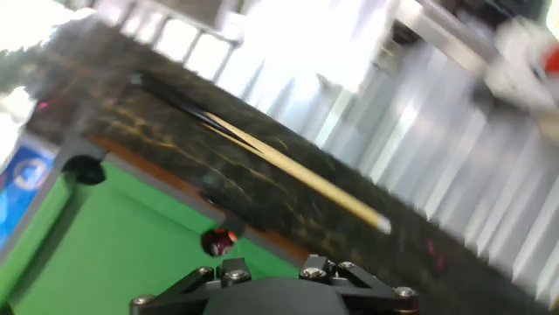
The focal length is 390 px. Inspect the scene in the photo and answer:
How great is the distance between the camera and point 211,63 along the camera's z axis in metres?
0.462

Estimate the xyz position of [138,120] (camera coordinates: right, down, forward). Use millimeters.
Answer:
(-165, -39, 453)

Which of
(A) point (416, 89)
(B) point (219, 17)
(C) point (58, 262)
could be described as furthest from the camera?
(A) point (416, 89)

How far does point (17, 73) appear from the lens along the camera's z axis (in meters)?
0.440

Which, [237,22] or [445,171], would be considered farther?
[445,171]

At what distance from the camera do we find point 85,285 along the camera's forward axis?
1.303 ft

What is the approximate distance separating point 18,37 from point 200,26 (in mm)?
201

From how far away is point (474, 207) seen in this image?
495 mm

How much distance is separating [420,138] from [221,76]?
0.832 ft

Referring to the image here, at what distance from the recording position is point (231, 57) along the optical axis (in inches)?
18.26

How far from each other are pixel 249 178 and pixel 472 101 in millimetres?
293

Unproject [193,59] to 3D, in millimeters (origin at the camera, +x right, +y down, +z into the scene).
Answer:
(-103, -109, 460)

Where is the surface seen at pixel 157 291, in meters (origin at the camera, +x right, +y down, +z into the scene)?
(-0.127, 0.140, 0.404)

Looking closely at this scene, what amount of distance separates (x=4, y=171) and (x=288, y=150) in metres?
0.294

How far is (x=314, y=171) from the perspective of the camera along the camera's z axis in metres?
0.472

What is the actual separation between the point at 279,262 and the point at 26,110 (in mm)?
325

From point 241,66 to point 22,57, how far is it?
0.795 feet

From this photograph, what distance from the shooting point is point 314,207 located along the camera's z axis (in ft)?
1.549

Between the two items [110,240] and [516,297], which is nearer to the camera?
[110,240]

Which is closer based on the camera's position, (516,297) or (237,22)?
(237,22)

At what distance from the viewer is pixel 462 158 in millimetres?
493

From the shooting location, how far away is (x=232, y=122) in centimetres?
46.3

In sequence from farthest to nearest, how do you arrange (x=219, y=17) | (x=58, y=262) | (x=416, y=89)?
(x=416, y=89)
(x=219, y=17)
(x=58, y=262)
